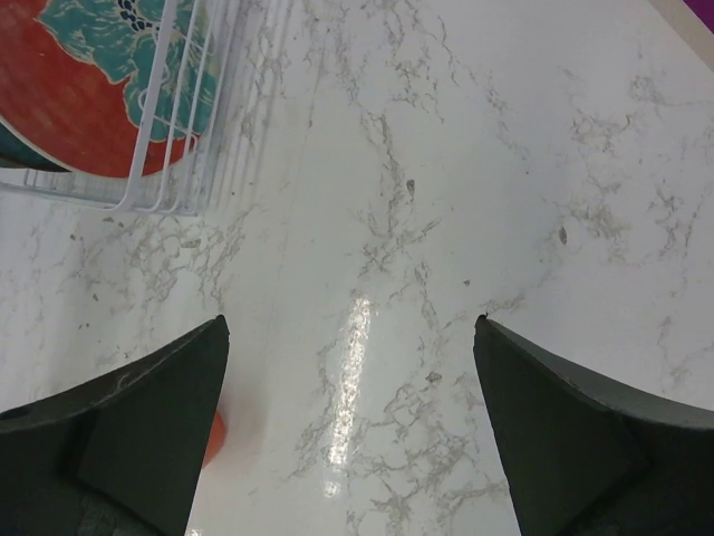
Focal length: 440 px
Depth of the spot at (242, 57) from the viewer? Tell me briefly.
17.9 in.
Depth of the spot at (124, 321) from the viewer? Tell me briefly.
19.1 in.
Depth of the spot at (160, 505) from the viewer? Tell me briefly.
3.9 in.
Depth of the spot at (104, 198) from the viewer? Tell me briefly.
20.1 in.
Depth of the spot at (640, 41) from the viewer? Tell me briefly.
12.8 in.
